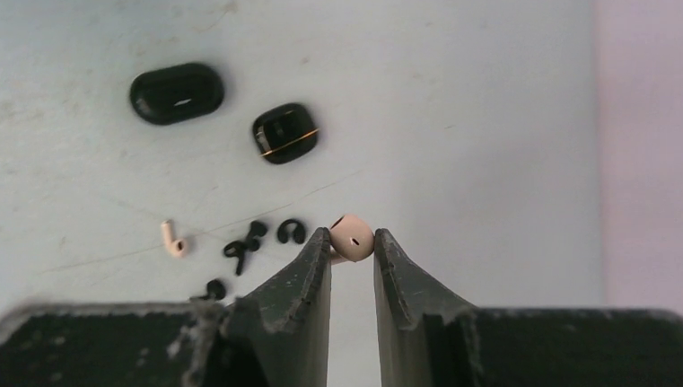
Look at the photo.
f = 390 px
camera-to-surface at (402,271) minus camera-to-surface at (642,361) in centimetres?
6.8 cm.
The surface at (504,282) closer than the surface at (87,135)? (yes/no)
No.
Tell me how far into the scene the surface at (141,91) sits, measured from the camera. (Unit: centimetres)
27.1 cm.
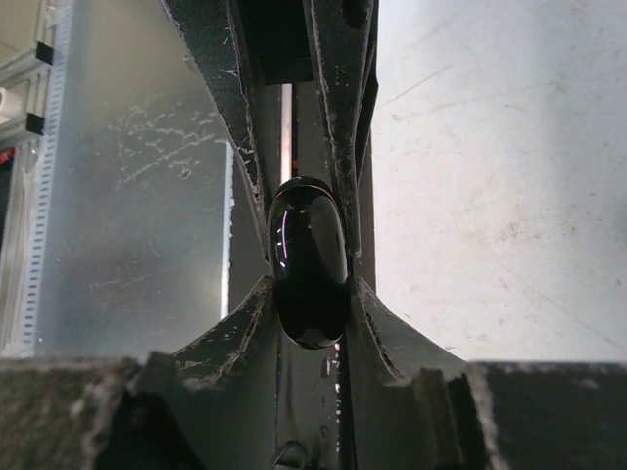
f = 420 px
camera-to-surface at (292,414) minus camera-to-surface at (546,78) in centimetres?
5.4 cm.
The surface at (337,70) closer than the surface at (603,115)? (yes/no)
Yes.
Tell me how far into the scene the surface at (512,67) sits, measured from the camera. (Unit: centimetres)
32.4 cm.
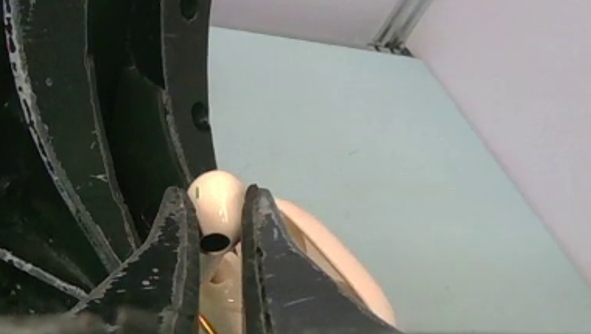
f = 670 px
The surface at (568,90) closer than the surface at (388,38)? (yes/no)
Yes.
Tell me how far into the scene the surface at (509,222) sits, measured from the camera. (Unit: centimetres)
80.0 cm.
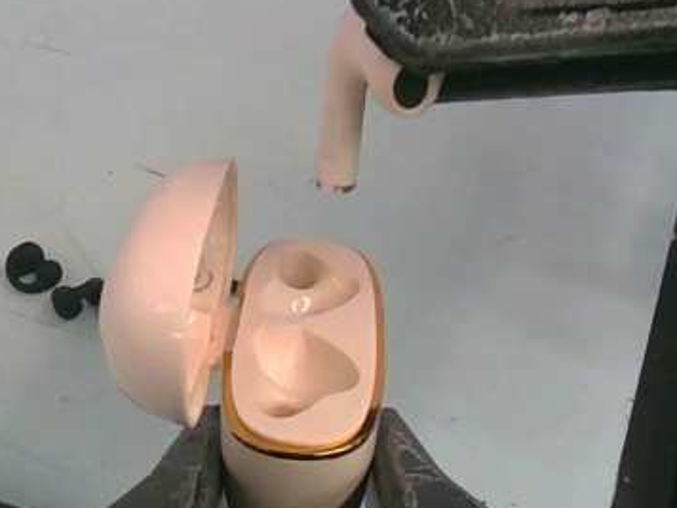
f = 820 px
The surface at (626,196) closer than the surface at (615,29)? (yes/no)
No.
Tell me how far into the scene the surface at (483,423) sits, measured from the camera. (Unit: centimetres)
34.8 cm.
